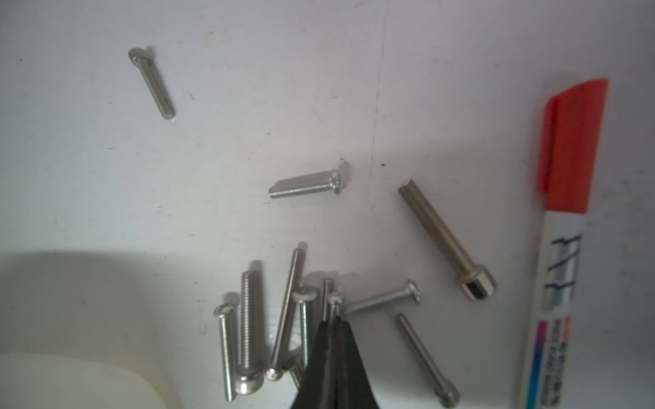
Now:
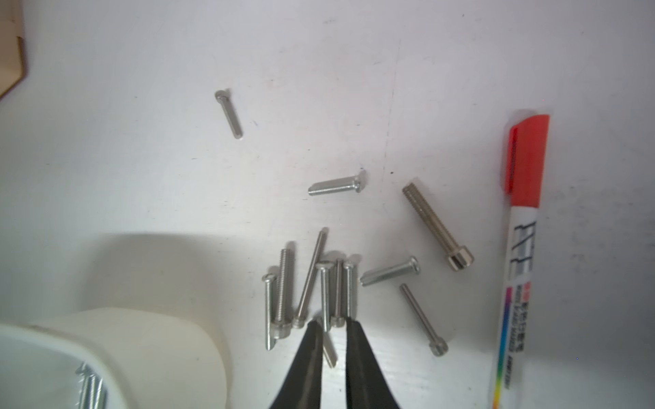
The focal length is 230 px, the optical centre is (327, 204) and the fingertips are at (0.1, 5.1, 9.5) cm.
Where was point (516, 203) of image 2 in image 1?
[554, 207]
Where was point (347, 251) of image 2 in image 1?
[326, 270]
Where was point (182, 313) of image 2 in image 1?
[114, 355]
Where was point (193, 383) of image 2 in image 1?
out of view
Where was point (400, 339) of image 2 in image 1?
[397, 383]
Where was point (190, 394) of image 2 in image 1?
out of view
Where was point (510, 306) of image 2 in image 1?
[544, 346]
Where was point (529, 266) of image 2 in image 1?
[570, 293]
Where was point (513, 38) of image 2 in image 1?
out of view
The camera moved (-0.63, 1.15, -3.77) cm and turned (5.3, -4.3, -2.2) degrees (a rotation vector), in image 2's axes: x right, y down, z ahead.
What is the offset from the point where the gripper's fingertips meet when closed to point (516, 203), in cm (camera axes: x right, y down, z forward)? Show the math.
Same point in image 1: (554, 207)
Lens distortion: small
With the camera's turn undone = (554, 207) rotated by (-5.3, 4.3, 2.2) degrees = (592, 239)
Shift in x = 592 - 516 = 76 px
Pixels from centre = 592 - 327 = 265 px
Depth = (focal length × move right - pixels from centre × move ahead) / shift = (230 × (-0.63) - 265 × (-3.77)) / 76 = (-144.9 - (-999.05)) / 76 = 854.15 / 76 = 11.2 cm
Right of the camera = (x - centre x) × depth / focal length = (516 - 327) × 11.2 / 230 = 9.2 cm
Down from the camera = (y - centre y) × depth / focal length = (203 - 204) × 11.2 / 230 = 0.0 cm
Offset = (right, down, depth) - fingertips = (9.2, 0.0, 11.2) - (0.1, 5.1, 9.5) = (9.1, -5.1, 1.7) cm
If I closed now, would that point be between the fingertips? no
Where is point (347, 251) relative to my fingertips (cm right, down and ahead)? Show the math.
Same point in image 1: (326, 270)
Lens distortion: small
With the camera's turn undone = (326, 270) rotated by (-5.3, 4.3, 2.2) degrees = (340, 294)
Shift in y = 294 - 251 = 43 px
Pixels from centre = 294 - 204 = 90 px
Depth = (focal length × move down - pixels from centre × move ahead) / shift = (230 × 1.15 - 90 × (-3.77)) / 43 = (264.5 - (-339.3)) / 43 = 603.8 / 43 = 14.0 cm
Right of the camera ≈ 1.3 cm
Down from the camera ≈ 2.7 cm
Offset = (right, down, depth) - fingertips = (1.3, 2.7, 14.0) - (0.1, 5.1, 9.5) = (1.2, -2.4, 4.5) cm
If I closed now, would that point be between the fingertips? no
